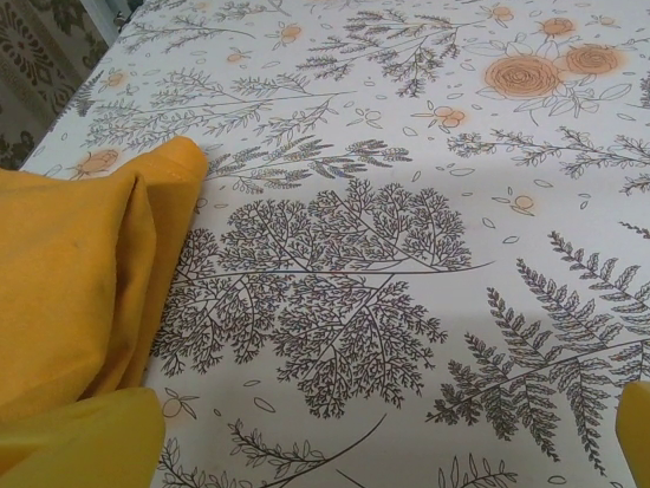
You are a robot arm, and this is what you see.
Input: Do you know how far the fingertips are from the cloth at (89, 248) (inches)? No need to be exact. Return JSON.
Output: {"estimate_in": 4}
